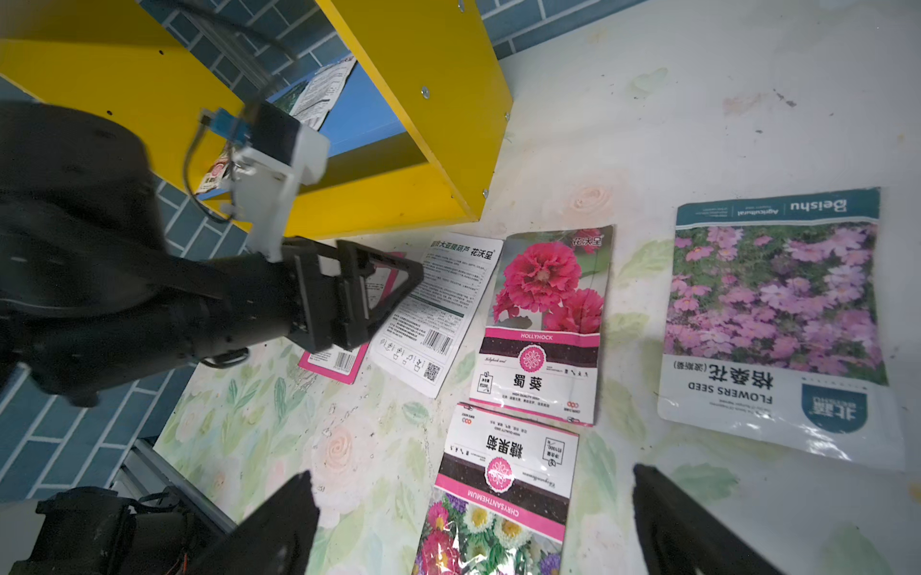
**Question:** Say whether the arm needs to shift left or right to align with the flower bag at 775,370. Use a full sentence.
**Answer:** Horizontally, the flower bag at 775,370 is offset from the gripper to the right.

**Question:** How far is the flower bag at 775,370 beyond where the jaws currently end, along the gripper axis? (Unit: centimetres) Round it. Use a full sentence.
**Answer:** To be level with the flower bag at 775,370, the gripper must still advance 10 centimetres.

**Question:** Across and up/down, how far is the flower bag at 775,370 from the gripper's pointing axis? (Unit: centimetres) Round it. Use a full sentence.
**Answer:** The gripper should go 19 centimetres to the right and 4 centimetres down.

